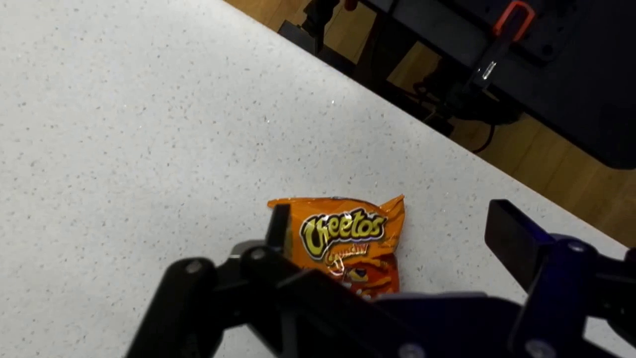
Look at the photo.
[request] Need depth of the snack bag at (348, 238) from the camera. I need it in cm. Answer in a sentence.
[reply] In this image, the depth of the snack bag at (348, 238) is roughly 28.9 centimetres.
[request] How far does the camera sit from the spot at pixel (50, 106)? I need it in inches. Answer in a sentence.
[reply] The z-distance from the camera to the spot at pixel (50, 106) is 12.7 inches.
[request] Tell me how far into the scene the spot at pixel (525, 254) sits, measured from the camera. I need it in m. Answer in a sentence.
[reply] Along the camera's viewing axis, the spot at pixel (525, 254) is 0.132 metres out.
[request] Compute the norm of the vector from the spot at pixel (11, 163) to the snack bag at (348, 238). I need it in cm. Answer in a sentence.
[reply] Measured in 3D, the distance from the spot at pixel (11, 163) to the snack bag at (348, 238) is 30.3 centimetres.
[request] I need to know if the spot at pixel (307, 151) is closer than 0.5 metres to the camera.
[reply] yes
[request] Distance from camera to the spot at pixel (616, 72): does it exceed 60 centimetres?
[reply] no
